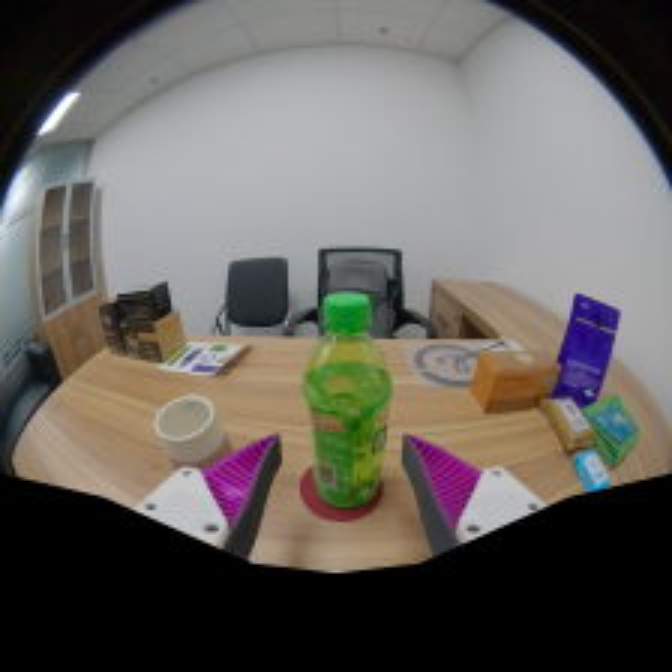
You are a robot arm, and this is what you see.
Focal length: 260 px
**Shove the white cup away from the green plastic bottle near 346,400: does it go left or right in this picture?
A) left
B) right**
A)

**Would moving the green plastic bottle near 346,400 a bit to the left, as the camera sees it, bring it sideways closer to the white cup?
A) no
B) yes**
B)

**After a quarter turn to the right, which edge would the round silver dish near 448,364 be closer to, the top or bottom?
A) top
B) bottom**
B)

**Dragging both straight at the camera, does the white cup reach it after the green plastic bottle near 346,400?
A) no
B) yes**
B)

